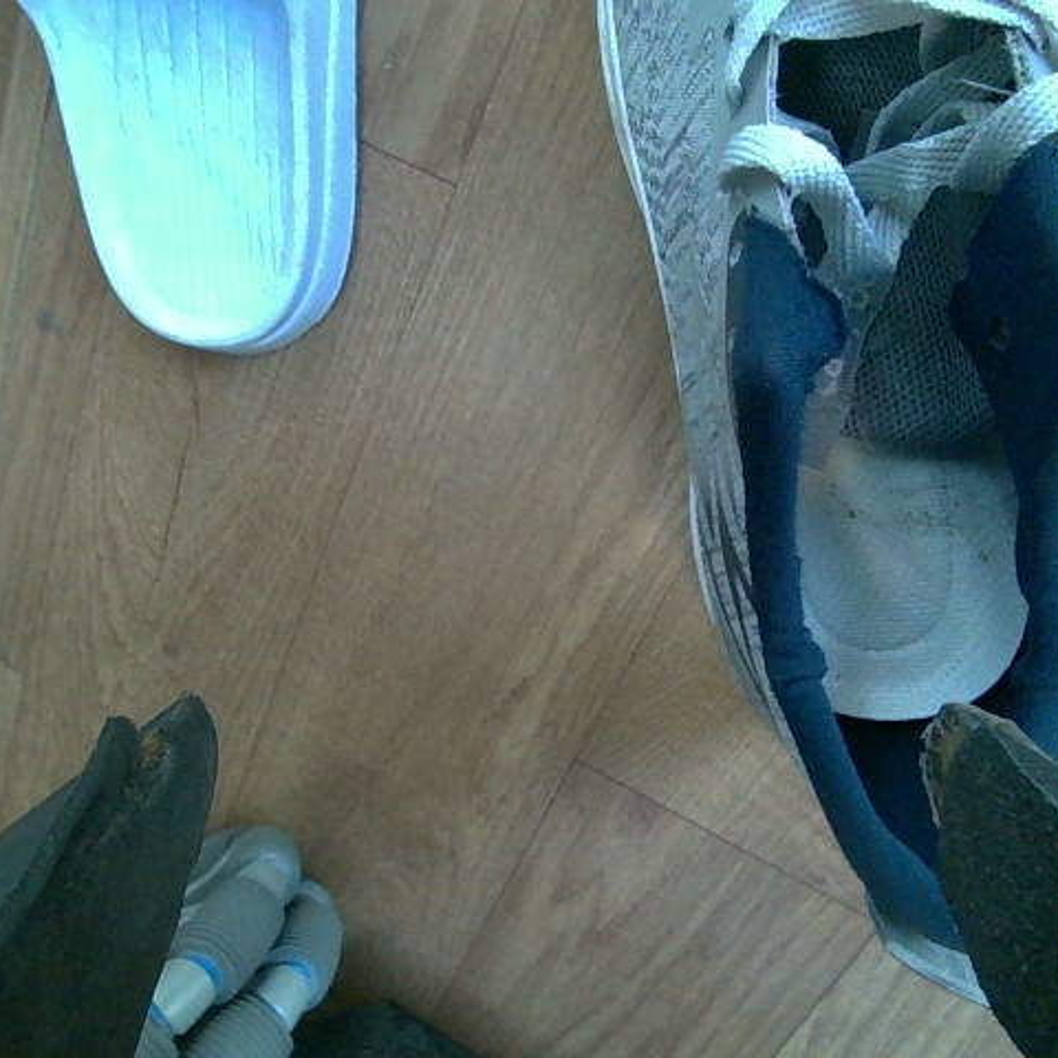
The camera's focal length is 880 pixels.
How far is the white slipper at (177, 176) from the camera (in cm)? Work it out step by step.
Actual size ≈ 8.2 cm
Endpoints: (76, 176), (355, 176)
Size in pixels = 355 - 76 = 279 px
Depth = focal length * actual size / size in pixels = 880 * 8.2 / 279 = 25.9 cm
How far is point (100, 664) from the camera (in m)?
0.34
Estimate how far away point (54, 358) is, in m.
0.30
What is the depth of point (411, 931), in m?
0.33
